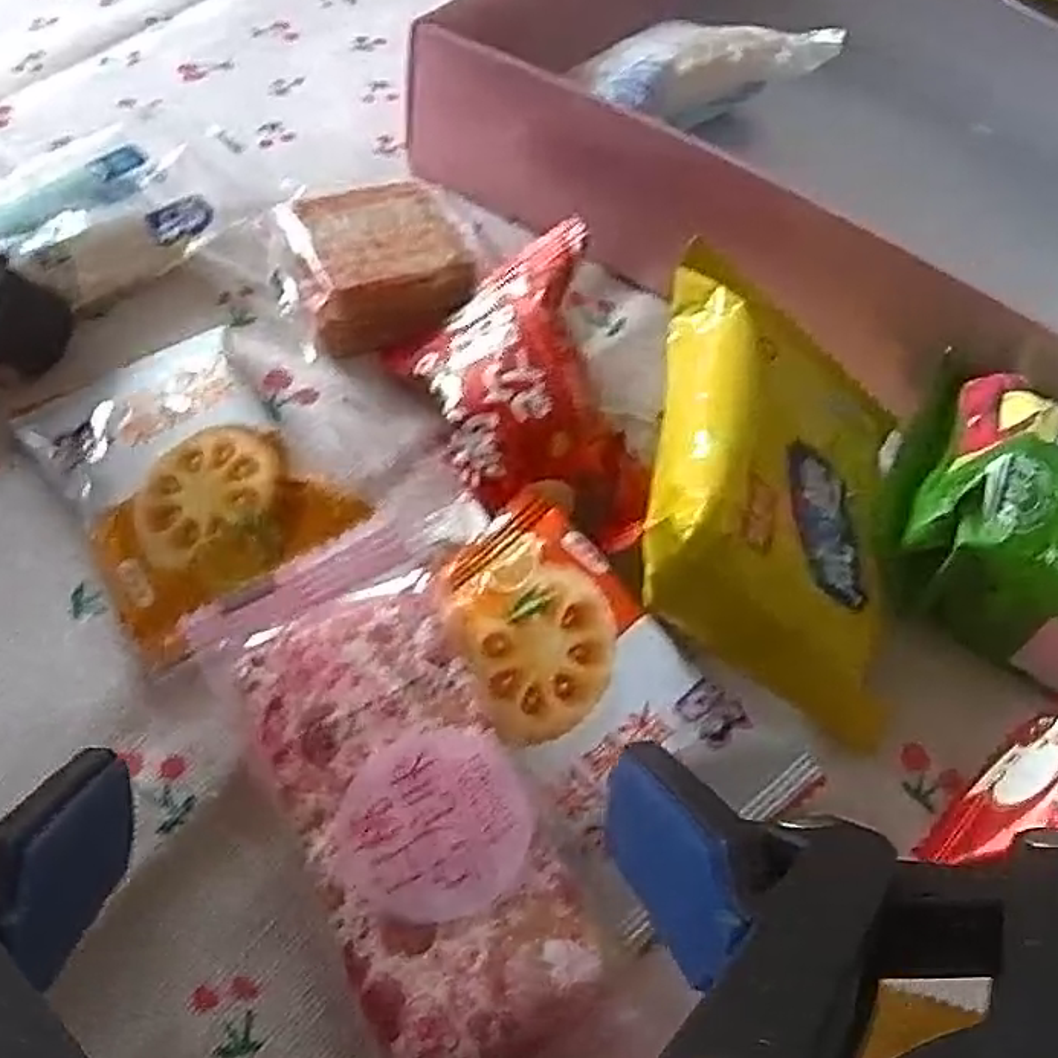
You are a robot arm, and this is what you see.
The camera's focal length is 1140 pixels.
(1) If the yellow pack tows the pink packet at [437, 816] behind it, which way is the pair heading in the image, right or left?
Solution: right
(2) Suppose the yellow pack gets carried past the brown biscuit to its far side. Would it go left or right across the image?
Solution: left
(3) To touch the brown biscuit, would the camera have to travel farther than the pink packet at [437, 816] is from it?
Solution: yes
